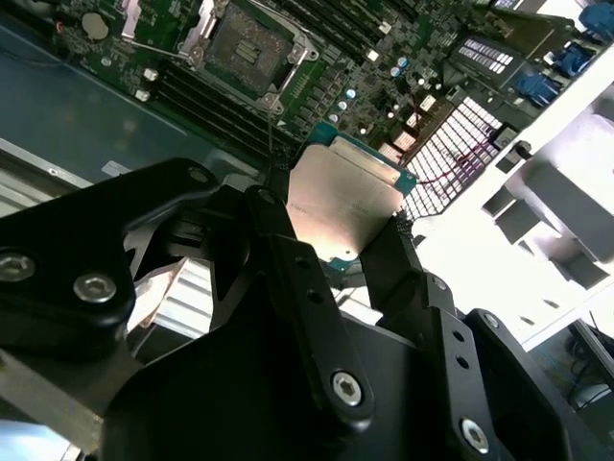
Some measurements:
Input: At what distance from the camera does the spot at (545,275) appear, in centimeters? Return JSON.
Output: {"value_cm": 47.6}
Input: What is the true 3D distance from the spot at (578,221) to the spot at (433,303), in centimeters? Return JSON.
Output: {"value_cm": 29.5}
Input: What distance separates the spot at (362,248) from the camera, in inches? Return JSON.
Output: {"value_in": 6.1}
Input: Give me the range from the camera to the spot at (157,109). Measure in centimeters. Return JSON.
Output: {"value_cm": 34.4}
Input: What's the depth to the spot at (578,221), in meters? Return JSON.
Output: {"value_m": 0.322}
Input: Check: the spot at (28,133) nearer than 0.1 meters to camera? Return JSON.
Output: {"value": false}
